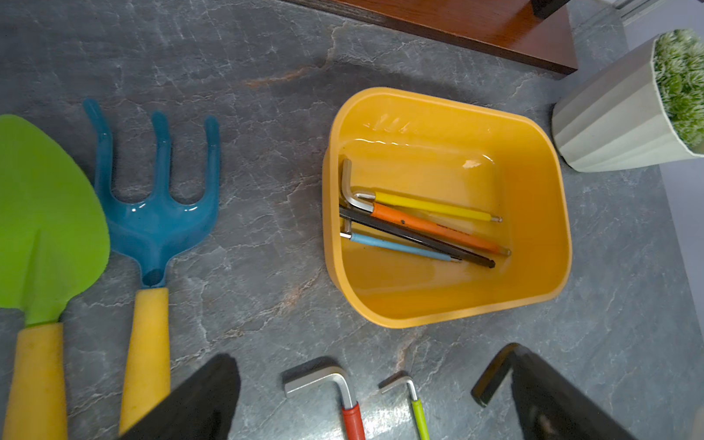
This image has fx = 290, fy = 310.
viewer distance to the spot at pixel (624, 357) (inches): 15.2
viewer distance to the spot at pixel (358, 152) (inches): 10.6
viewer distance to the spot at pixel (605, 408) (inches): 14.1
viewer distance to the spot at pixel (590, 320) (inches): 14.6
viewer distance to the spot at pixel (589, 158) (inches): 14.0
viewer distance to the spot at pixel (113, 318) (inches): 7.8
